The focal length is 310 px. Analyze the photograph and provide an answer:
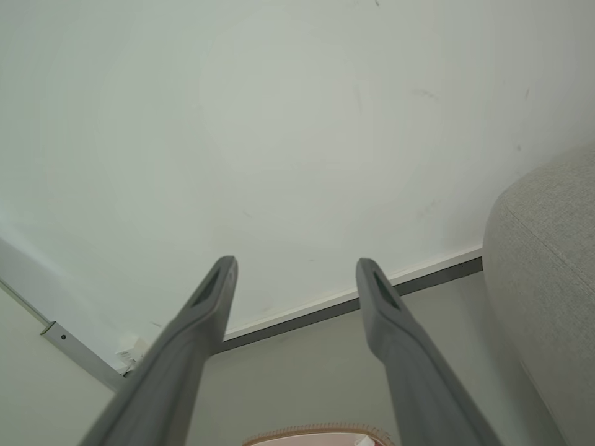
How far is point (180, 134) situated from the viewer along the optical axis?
24.70 inches

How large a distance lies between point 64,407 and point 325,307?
702 millimetres

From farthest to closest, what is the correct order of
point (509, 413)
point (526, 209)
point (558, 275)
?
point (509, 413) → point (526, 209) → point (558, 275)

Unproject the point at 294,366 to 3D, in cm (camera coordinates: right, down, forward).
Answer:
(-0.7, 36.4, 74.5)

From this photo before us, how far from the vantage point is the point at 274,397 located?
2.279 ft

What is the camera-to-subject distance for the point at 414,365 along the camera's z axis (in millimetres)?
67

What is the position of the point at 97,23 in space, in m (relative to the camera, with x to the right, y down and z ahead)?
(-0.350, -0.350, 0.546)

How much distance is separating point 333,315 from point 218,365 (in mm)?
396

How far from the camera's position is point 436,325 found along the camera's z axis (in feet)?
2.09

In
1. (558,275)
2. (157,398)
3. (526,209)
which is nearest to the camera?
(157,398)

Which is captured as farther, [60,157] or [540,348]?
[60,157]

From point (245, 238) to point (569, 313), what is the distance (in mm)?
603

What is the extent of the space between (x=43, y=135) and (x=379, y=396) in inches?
35.14

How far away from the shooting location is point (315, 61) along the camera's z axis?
540 mm

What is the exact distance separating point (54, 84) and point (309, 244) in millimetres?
611

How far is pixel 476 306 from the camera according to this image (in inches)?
24.63

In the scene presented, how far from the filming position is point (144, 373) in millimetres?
64

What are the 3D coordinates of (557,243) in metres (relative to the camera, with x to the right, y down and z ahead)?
(0.246, 0.019, 0.277)

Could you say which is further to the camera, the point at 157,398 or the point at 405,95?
the point at 405,95

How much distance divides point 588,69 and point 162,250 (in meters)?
0.93

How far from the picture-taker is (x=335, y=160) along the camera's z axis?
617mm

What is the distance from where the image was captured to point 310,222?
2.263 feet

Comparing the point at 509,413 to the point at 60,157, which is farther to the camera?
the point at 60,157
